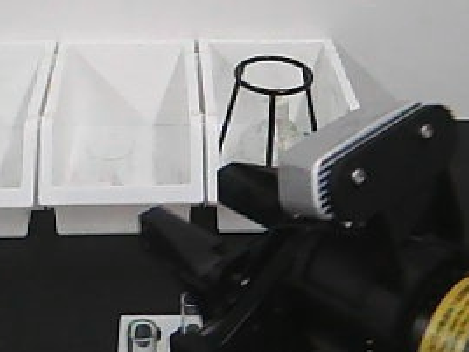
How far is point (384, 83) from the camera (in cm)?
101.8
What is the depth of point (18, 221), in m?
0.83
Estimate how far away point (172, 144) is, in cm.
99.0
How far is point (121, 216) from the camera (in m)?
0.83
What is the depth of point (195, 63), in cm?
95.0
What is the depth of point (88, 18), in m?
0.97
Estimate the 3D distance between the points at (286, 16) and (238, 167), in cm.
17.9
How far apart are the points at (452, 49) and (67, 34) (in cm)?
44.8
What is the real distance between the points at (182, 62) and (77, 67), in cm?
12.0
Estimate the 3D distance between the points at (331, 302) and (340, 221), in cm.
5.1
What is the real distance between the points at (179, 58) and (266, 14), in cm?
11.2
